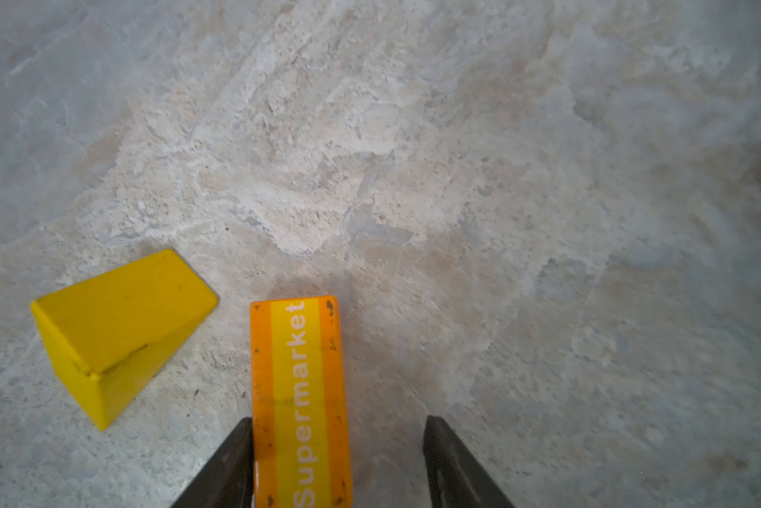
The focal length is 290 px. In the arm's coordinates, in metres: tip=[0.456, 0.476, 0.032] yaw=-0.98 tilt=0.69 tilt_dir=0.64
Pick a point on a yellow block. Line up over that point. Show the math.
Yellow block: pixel (114, 323)
Where the gripper would land: (336, 436)
Gap right in the image ≈ -0.065 m
Gap up in the image ≈ 0.033 m
Image right, in the arm's axes = (cos(yaw), sin(yaw)) = (cos(-0.98), sin(-0.98)) = (0.557, -0.830)
Image up, in the arm's axes = (-sin(yaw), cos(yaw)) = (0.830, 0.557)
Move = gap right × image right + gap up × image up = -0.065 × (0.557, -0.830) + 0.033 × (0.830, 0.557) = (-0.009, 0.072) m
Goal = tip + move = (0.456, 0.476) + (-0.009, 0.072) = (0.447, 0.548) m
Length of the move = √((-0.009)² + 0.072²) = 0.073 m
Lined up already (within 0.02 m)? 0.073 ≥ 0.02, so no
